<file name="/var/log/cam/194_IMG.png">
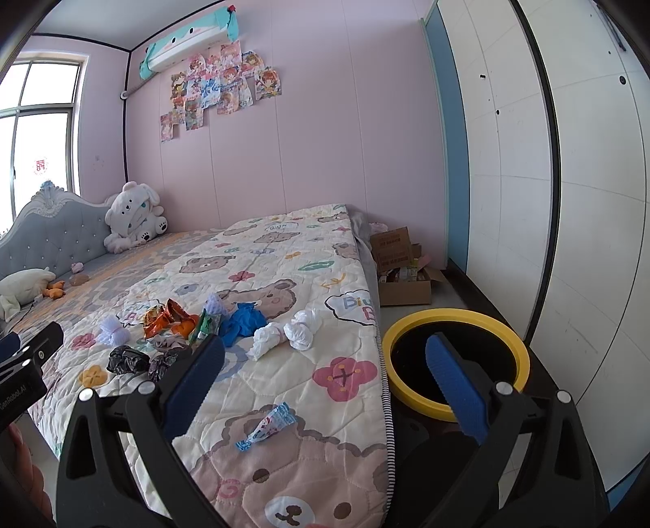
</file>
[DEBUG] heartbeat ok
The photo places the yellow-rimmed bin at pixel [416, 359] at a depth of 0.475 metres.
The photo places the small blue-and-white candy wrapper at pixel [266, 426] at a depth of 0.215 metres.
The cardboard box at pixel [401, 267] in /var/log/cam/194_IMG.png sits 1.707 metres from the camera.
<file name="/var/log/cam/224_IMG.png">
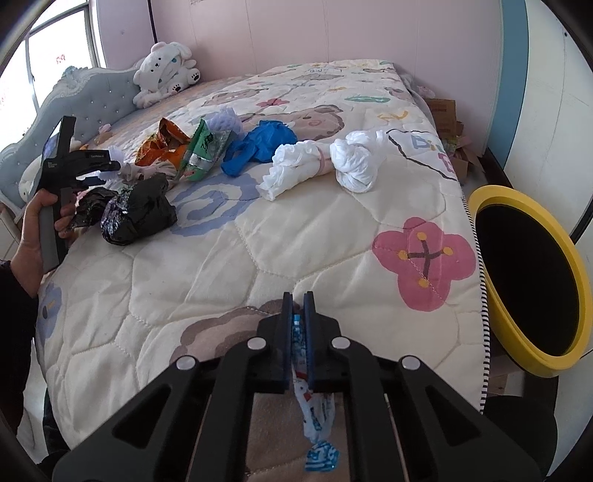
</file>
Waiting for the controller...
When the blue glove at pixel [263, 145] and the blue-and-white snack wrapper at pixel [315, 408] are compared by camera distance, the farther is the blue glove.
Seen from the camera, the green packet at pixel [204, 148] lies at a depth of 0.226 metres.
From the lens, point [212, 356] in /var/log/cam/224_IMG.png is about 0.103 metres away.
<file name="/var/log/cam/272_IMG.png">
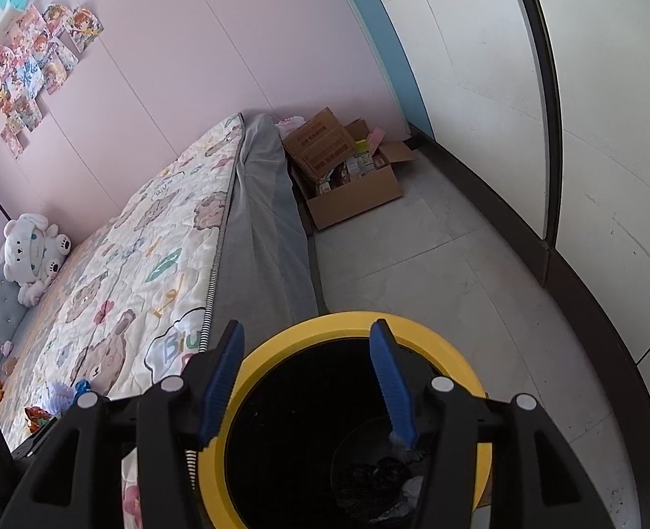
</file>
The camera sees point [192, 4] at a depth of 0.930 metres.
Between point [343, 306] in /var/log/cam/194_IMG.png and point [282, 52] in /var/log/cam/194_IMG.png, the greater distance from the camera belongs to point [282, 52] in /var/log/cam/194_IMG.png.
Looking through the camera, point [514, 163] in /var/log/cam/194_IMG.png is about 0.749 metres away.
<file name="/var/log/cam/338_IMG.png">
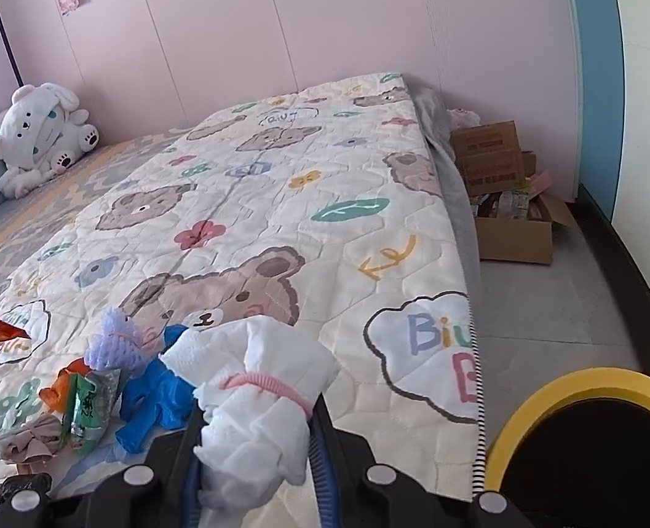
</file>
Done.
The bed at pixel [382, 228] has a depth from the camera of 0.466 metres.
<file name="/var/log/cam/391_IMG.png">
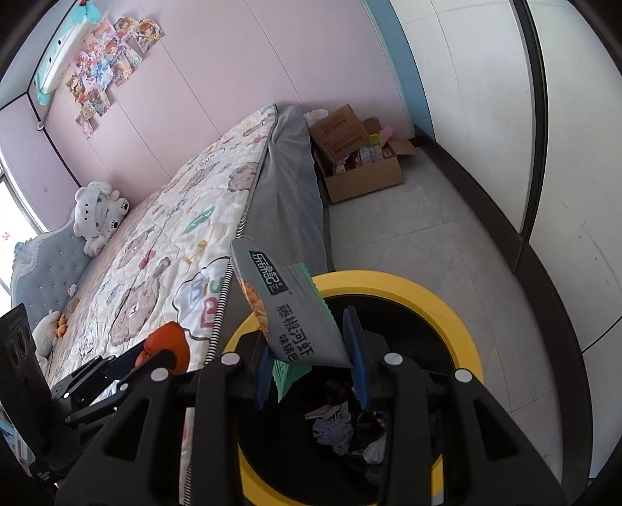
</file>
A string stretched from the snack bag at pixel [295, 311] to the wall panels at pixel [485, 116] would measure 0.768 metres.
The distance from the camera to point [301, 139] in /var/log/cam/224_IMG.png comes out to 0.295 metres.
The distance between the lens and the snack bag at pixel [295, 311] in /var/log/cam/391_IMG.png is 0.099 metres.
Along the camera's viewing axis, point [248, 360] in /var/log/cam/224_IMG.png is 0.068 metres out.
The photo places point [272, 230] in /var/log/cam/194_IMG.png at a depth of 1.406 metres.
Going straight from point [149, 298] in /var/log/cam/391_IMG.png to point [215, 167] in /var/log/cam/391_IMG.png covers 0.708 metres.
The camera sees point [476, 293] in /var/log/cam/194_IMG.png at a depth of 1.235 metres.
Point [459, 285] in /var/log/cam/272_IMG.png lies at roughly 0.890 metres from the camera.
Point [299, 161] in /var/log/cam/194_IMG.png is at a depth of 1.719 metres.
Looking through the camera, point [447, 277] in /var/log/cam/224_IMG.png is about 0.136 metres away.
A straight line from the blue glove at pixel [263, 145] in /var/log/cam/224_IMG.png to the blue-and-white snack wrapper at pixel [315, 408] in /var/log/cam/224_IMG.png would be 0.248 metres long.
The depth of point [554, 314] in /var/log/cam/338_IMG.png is 1.050 metres.
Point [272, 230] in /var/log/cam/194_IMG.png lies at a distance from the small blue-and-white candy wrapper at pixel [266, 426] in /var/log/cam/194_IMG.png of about 1.268 metres.
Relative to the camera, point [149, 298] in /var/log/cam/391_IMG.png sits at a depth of 0.378 metres.
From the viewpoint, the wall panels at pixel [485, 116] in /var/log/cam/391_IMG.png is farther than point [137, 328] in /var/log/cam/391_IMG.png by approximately 0.139 metres.
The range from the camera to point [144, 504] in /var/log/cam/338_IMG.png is 0.059 metres.
